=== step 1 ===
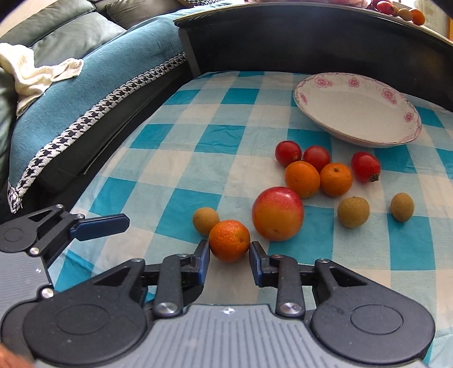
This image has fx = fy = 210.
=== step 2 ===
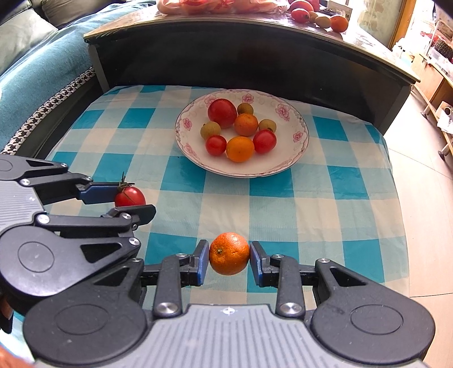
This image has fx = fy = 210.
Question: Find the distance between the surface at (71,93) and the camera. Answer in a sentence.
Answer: In this image, the depth of the surface at (71,93) is roughly 32.8 cm.

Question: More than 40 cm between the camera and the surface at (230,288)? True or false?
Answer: false

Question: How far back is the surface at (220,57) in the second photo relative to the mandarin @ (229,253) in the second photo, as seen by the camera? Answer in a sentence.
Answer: With the mandarin @ (229,253) in the second photo set to zero depth, the surface at (220,57) in the second photo sits at 16.9 cm.

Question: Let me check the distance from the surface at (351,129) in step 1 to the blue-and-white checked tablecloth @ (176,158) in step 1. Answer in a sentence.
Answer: Measured point to point, the surface at (351,129) in step 1 and the blue-and-white checked tablecloth @ (176,158) in step 1 are 22.1 cm apart.

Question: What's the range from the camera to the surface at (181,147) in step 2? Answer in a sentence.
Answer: The surface at (181,147) in step 2 is at a depth of 24.0 cm.

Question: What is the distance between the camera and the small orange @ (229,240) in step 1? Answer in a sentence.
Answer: Looking through the camera, the small orange @ (229,240) in step 1 is about 13.1 cm away.

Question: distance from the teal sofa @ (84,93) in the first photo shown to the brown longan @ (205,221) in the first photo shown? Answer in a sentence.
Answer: The estimated distance from the brown longan @ (205,221) in the first photo shown to the teal sofa @ (84,93) in the first photo shown is 29.8 cm.

